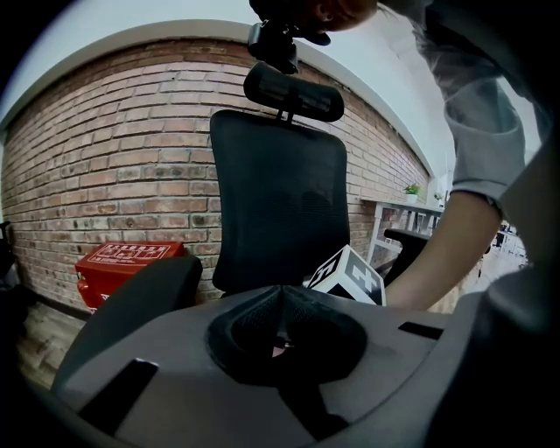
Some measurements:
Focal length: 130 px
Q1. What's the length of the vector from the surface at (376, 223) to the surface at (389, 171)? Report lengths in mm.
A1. Approximately 645 millimeters.

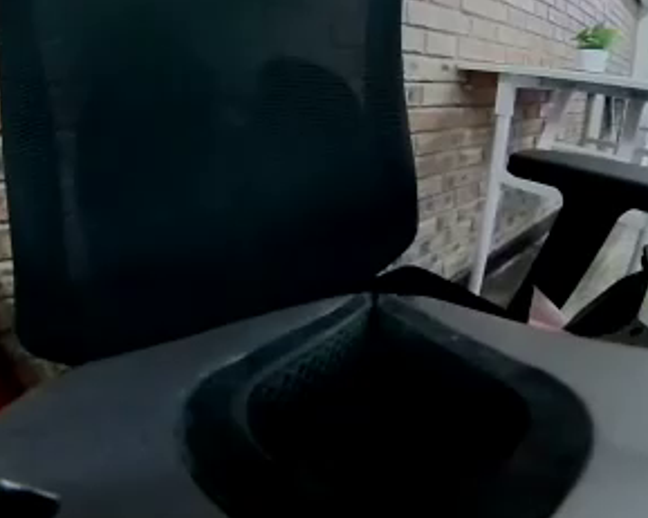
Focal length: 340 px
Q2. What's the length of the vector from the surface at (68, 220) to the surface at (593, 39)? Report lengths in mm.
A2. Approximately 1424 millimeters.

